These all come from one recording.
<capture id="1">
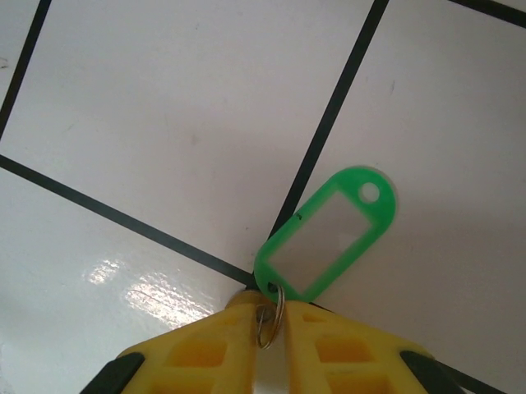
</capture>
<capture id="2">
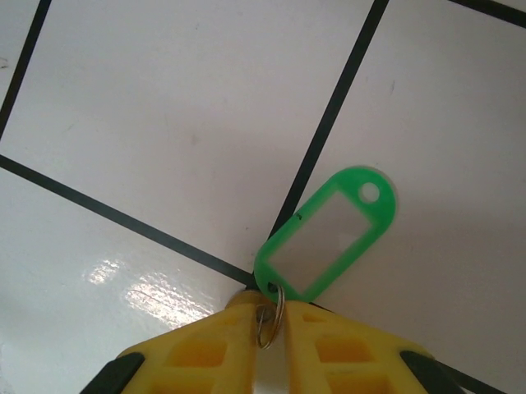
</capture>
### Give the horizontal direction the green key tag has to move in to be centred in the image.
Left

